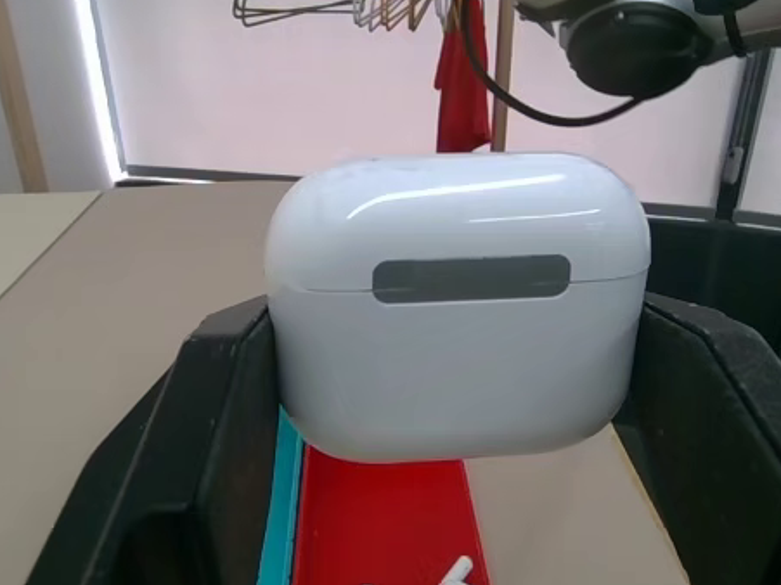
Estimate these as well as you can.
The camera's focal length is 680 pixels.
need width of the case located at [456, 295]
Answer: 1.9 inches
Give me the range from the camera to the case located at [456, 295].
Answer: 3.4 inches
